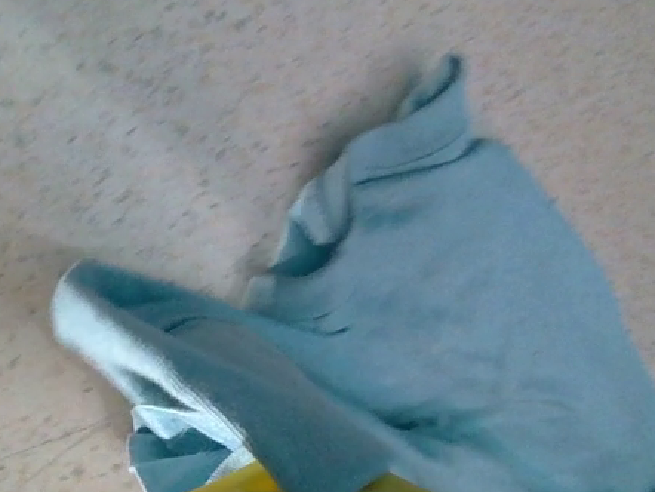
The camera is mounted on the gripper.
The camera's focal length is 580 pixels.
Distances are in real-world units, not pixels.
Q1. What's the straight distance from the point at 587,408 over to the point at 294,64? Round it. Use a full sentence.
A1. In the real scene, the point at 587,408 and the point at 294,64 are separated by 25 centimetres, point to point.

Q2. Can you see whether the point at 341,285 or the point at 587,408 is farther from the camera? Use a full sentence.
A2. Of the point at 341,285 and the point at 587,408, the more distant from the viewpoint is the point at 587,408.

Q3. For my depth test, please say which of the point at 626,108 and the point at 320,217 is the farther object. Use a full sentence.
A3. Depth comparison of the point at 626,108 and the point at 320,217: the farther is the point at 626,108.

